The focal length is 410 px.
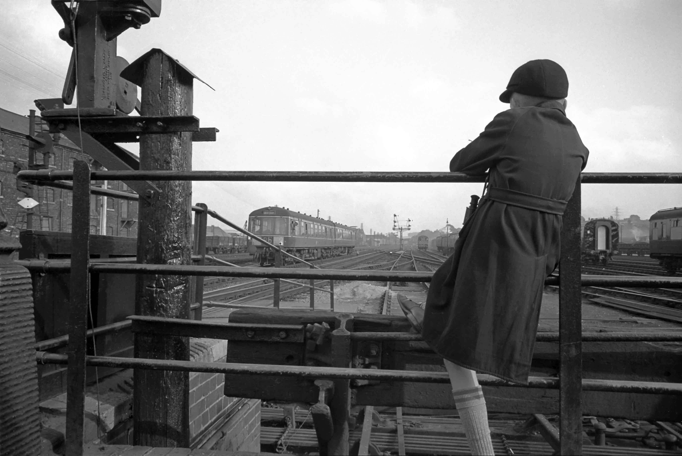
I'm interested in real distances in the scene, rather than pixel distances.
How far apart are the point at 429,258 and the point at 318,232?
1186cm

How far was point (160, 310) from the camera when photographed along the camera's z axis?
2.48 meters

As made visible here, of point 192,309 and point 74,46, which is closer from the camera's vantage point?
point 74,46

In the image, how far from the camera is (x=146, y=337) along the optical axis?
2.48m

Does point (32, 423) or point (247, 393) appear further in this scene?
point (247, 393)

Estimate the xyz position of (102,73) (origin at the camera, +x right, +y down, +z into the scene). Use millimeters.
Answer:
(-1480, -960, 2543)

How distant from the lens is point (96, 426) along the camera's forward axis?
242 cm

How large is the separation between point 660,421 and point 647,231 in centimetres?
7578

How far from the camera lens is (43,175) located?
2145 millimetres

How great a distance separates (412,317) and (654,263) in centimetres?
3669

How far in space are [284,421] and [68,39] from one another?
5.23 m

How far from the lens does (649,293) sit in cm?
1700

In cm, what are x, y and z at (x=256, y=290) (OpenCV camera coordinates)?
(-306, 227, 1478)

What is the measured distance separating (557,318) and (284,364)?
344 inches

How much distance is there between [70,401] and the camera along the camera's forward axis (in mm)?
1854

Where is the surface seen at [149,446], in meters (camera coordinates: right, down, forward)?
(-1.10, 1.25, 2.34)

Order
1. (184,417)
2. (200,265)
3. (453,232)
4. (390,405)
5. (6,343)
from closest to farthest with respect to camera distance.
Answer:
1. (6,343)
2. (390,405)
3. (184,417)
4. (200,265)
5. (453,232)

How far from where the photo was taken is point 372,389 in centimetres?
222

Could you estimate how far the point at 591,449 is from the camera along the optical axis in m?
4.00

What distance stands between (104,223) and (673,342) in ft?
49.4

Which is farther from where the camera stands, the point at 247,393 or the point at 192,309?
the point at 192,309

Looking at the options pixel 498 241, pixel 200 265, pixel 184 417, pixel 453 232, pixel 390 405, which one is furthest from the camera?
pixel 453 232

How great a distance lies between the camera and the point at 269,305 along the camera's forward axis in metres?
11.0
